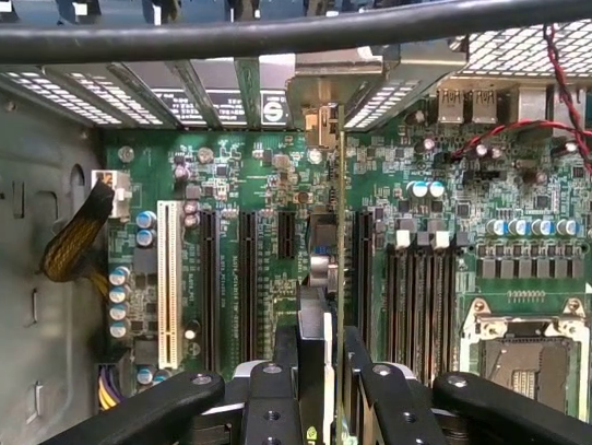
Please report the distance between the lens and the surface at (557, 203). Around 24.3cm.
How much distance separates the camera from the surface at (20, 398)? Around 15.7cm.
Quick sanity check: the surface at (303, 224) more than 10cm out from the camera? Yes.
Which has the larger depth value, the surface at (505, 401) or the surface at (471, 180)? The surface at (471, 180).
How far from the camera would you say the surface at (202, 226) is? Around 22.2cm.
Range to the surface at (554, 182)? Around 24.3cm.
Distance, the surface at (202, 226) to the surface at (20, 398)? Around 10.7cm.
